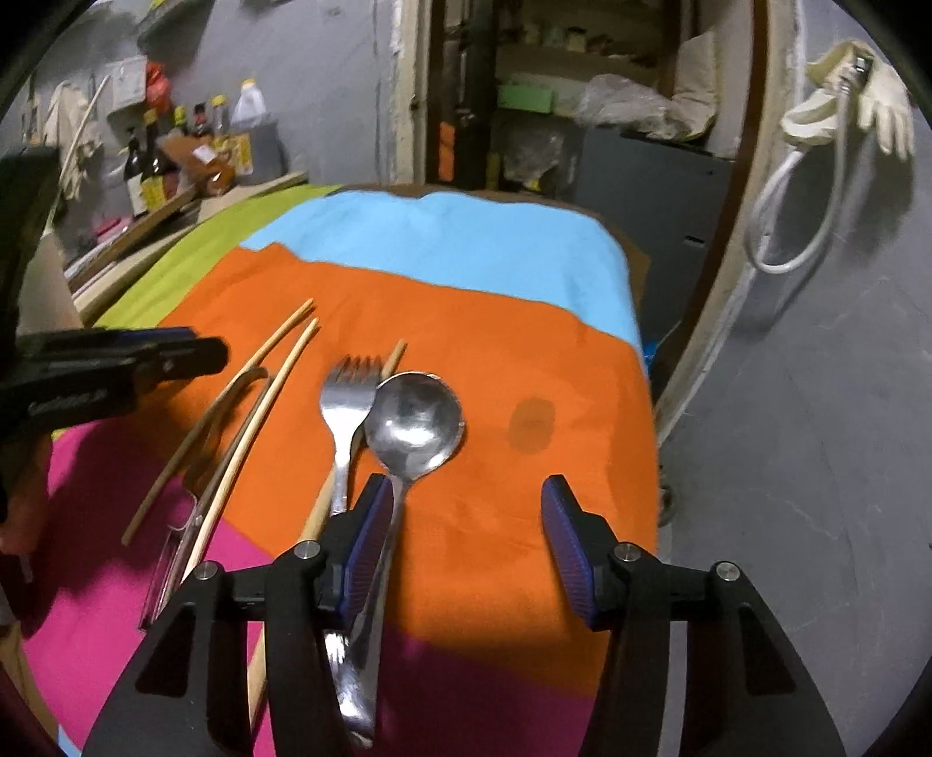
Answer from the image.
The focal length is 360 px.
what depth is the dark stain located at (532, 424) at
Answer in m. 0.161 m
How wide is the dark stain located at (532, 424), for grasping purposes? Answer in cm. 2.0 cm
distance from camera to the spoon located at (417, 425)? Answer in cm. 14.8 cm
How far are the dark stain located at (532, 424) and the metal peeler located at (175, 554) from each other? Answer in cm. 17.2 cm
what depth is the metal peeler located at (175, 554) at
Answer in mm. 102 mm
